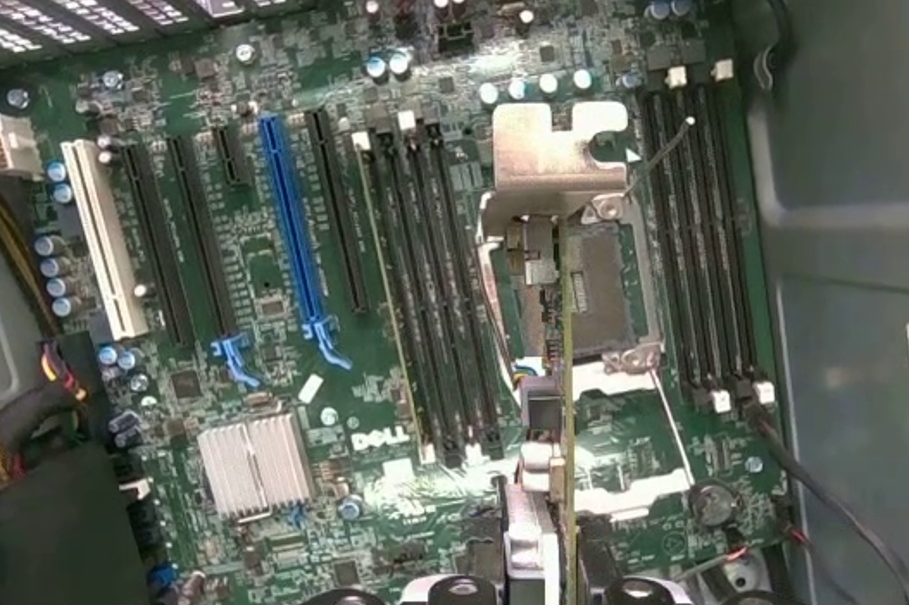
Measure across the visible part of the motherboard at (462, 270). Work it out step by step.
Physical span ≈ 30.8 cm
Edges: (88, 331), (754, 223)
Apparent span = √((754 − 88)² + (331 − 223)²) = 675 px
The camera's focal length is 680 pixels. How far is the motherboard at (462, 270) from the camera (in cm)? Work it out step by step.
Distance from the camera = focal length × physical span / apparent span = 680 × 30.8 / 675 = 31.0 cm
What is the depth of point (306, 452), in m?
0.318
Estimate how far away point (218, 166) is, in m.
0.298
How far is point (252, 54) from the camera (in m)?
0.291
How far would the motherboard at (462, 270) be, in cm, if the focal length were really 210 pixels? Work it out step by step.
Distance from the camera = focal length × physical span / apparent span = 210 × 30.8 / 675 = 9.6 cm
